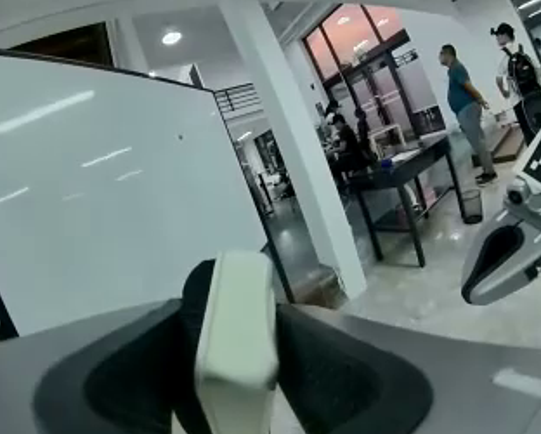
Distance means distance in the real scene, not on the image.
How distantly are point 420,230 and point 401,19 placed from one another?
204.34 inches

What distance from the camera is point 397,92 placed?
6047 mm

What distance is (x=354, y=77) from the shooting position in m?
6.576

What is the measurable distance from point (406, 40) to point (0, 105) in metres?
7.348

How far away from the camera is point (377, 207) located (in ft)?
11.789

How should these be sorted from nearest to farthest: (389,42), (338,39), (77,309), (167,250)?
(77,309)
(167,250)
(389,42)
(338,39)

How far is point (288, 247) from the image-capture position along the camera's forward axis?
113.14 inches

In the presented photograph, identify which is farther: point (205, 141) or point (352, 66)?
point (352, 66)

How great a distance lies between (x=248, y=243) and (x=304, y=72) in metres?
7.284

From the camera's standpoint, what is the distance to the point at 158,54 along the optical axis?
482.5 cm

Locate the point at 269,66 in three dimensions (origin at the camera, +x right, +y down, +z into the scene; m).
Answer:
(0.020, -1.080, 1.707)

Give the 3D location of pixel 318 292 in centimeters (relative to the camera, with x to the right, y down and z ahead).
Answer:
(35.5, 55.8, 194.8)

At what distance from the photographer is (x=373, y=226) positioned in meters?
2.400

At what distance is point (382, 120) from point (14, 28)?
7.586m

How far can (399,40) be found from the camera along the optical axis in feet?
17.327

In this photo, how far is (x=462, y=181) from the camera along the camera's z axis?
326.8 cm

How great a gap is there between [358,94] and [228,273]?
7.937m

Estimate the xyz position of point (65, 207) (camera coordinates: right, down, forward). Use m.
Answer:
(-0.449, -0.008, 0.471)

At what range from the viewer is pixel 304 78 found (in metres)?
7.015

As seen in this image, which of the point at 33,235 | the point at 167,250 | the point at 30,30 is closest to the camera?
the point at 33,235

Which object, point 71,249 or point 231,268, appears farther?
point 71,249

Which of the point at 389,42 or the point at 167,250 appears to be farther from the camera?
the point at 389,42

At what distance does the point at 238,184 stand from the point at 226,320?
1.230m
